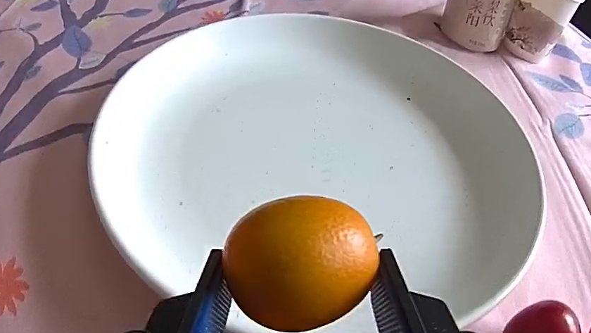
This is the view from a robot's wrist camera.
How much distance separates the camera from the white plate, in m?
~0.274 m
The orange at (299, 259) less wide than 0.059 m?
yep
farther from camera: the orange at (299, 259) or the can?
the can
